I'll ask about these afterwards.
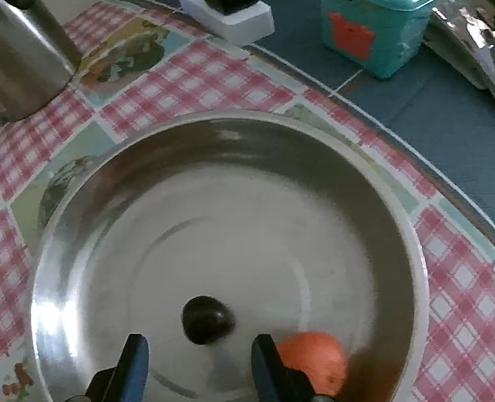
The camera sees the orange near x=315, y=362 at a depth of 130mm.
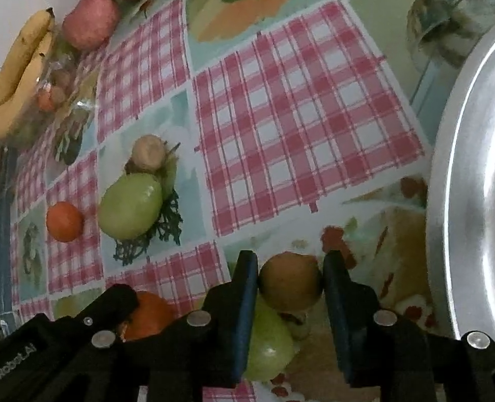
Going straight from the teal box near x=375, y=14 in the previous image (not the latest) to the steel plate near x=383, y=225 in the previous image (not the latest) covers 150mm.
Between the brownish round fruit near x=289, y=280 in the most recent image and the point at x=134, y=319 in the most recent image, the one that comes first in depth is the brownish round fruit near x=289, y=280 in the most recent image.
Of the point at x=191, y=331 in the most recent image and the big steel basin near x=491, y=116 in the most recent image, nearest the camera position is the point at x=191, y=331 in the most recent image.
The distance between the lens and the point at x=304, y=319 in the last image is 145mm.
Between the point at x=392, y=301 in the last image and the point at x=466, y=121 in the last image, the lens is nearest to the point at x=466, y=121 in the last image.
